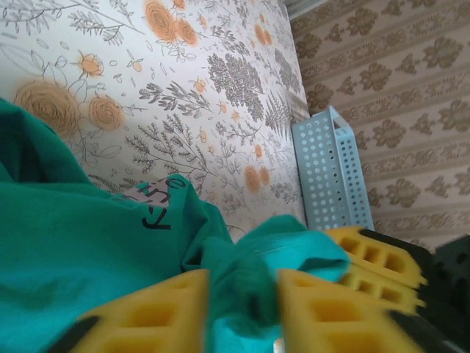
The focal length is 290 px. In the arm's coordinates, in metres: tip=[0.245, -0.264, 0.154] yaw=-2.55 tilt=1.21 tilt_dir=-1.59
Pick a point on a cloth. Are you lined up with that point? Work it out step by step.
Cloth: at (82, 245)
Where the gripper would land if lowered vertically: (243, 281)
Error right in the picture ≈ -0.005 m
Error up in the picture ≈ 0.021 m
Picture right, in the arm's axes = (cos(yaw), sin(yaw)) = (cos(-2.55), sin(-2.55)) = (-0.830, -0.558)
Picture up, in the arm's axes = (-sin(yaw), cos(yaw)) = (0.558, -0.830)
Move = error right * picture right + error up * picture up = -0.005 * (-0.830, -0.558) + 0.021 * (0.558, -0.830) = (0.016, -0.015) m
New position = tip + move = (0.245, -0.264) + (0.016, -0.015) = (0.261, -0.279) m
Distance to move = sqrt(0.016^2 + (-0.015)^2) = 0.022 m
Lined up (within 0.02 m)? 0.022 >= 0.02, so no
